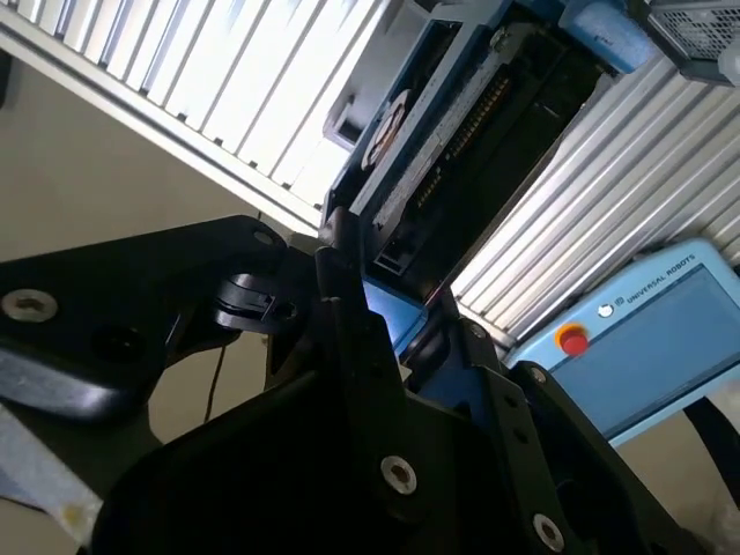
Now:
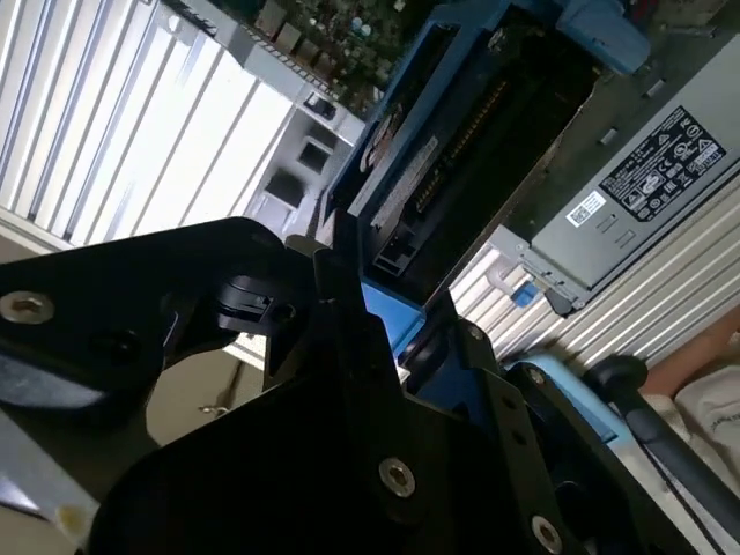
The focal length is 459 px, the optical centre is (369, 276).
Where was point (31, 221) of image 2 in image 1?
[103, 69]
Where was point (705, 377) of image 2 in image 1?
out of view
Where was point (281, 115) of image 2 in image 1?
out of view
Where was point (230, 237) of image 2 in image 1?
on the gripper
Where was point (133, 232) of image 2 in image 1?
[226, 83]
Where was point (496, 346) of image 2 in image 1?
[636, 235]
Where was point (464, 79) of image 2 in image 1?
moved
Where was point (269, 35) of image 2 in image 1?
out of view
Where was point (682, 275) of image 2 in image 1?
out of view
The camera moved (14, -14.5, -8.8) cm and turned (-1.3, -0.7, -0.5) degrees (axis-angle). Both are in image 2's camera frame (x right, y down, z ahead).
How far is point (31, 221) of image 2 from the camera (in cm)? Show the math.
In image 1: (103, 69)
Lens distortion: small
With the camera's turn undone = (103, 69) rotated by (1.3, 0.7, 0.5) degrees = (110, 56)
Parallax in y = 56 - 221 = -165 px
Pixels from centre = 56 - 276 = -220 px
Depth = (focal length * move down - pixels from centre * move ahead) / parallax = (459 * (-14.5) - (-220) * (-8.8)) / (-165) = (-6655.5 - 1936) / (-165) = -8591.5 / (-165) = 52.1 cm
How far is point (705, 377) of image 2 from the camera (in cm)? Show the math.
In image 1: out of view, so can't triangulate
Estimated depth ~ 76.8 cm
